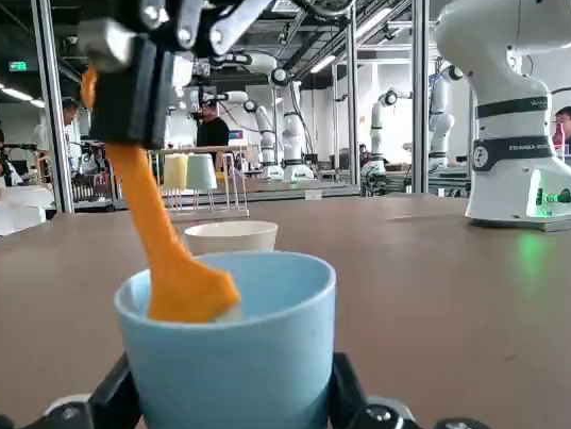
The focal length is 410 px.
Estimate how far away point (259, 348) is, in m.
0.102
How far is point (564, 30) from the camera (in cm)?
61.6
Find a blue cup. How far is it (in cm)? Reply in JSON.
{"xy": [233, 392], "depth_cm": 10.4}
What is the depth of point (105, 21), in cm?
13.0
